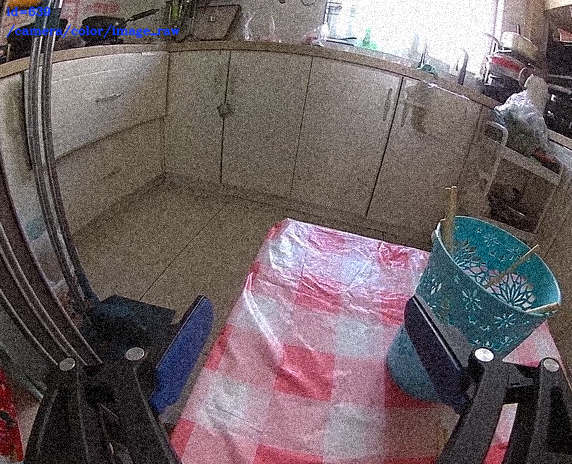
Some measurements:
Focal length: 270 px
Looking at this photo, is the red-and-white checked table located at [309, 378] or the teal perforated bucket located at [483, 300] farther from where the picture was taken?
The red-and-white checked table.

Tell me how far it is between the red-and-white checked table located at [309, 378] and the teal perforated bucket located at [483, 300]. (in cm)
Approximately 17.4 cm.

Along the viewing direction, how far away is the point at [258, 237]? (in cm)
Approximately 113.5 cm.

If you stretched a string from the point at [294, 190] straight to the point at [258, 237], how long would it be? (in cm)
Approximately 29.7 cm.

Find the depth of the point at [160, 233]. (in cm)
Approximately 106.3 cm.

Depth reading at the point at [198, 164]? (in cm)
Approximately 131.5 cm.

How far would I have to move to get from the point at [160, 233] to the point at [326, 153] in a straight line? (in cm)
Approximately 79.3 cm.

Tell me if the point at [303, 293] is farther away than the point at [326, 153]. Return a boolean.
False

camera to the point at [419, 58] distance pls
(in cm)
Approximately 122.3 cm.

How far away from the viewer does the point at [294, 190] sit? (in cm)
Approximately 125.8 cm.

